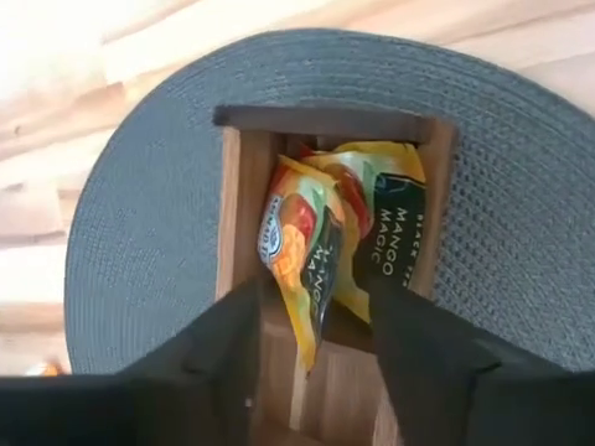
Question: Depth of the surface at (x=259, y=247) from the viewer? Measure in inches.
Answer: 6.2 in.

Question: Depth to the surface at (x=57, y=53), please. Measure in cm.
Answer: 25.5 cm.

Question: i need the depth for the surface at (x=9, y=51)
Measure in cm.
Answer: 27.5 cm.

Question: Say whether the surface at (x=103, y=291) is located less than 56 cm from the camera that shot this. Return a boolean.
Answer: True

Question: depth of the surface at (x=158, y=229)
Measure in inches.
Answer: 9.3 in.

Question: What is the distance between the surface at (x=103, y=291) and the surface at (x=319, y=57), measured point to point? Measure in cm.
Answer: 20.6 cm.

